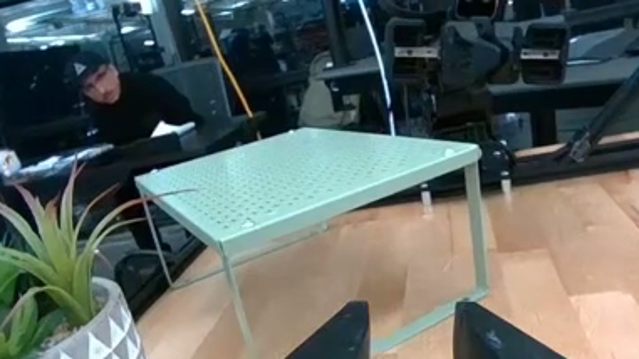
- The distance from the gripper fingertips to the perforated slab at (280, 183) is what?
[A] 35.0 cm
[B] 20.5 cm
[C] 59.6 cm
- A
